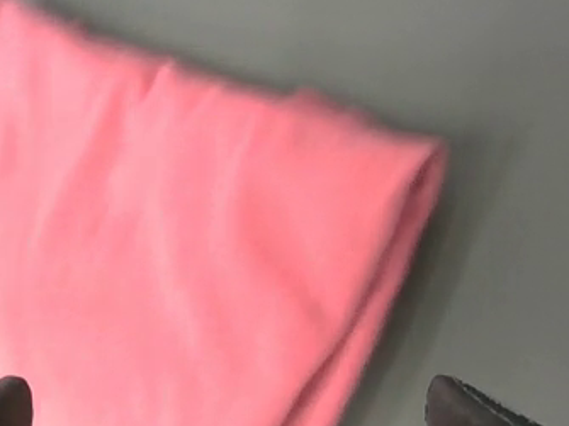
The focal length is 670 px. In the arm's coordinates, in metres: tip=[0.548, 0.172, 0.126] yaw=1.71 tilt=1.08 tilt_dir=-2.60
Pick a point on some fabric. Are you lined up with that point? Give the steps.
Fabric: at (174, 245)
Going straight down, the gripper lands at: (403, 373)
Gap right in the picture: about -0.083 m
Gap up in the picture: about 0.049 m
Picture right, in the arm's axes = (cos(yaw), sin(yaw)) = (cos(1.71), sin(1.71)) = (-0.139, 0.990)
Picture up, in the arm's axes = (-sin(yaw), cos(yaw)) = (-0.990, -0.139)
Move = gap right * picture right + gap up * picture up = -0.083 * (-0.139, 0.990) + 0.049 * (-0.990, -0.139) = (-0.037, -0.089) m
Target = tip + move = (0.548, 0.172) + (-0.037, -0.089) = (0.511, 0.083) m
Distance to move = sqrt((-0.037)^2 + (-0.089)^2) = 0.096 m
Lined up (within 0.02 m)? 0.096 >= 0.02, so no
